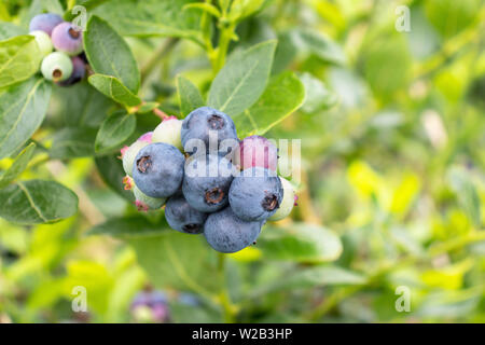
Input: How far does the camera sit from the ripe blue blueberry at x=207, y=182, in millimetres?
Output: 167mm
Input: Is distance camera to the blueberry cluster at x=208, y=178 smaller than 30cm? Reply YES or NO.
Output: YES
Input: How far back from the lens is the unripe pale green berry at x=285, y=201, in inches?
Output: 7.2in
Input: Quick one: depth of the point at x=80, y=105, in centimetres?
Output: 25.7cm
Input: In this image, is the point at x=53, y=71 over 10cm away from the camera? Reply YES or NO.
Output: YES
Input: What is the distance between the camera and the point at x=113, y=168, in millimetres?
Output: 235mm
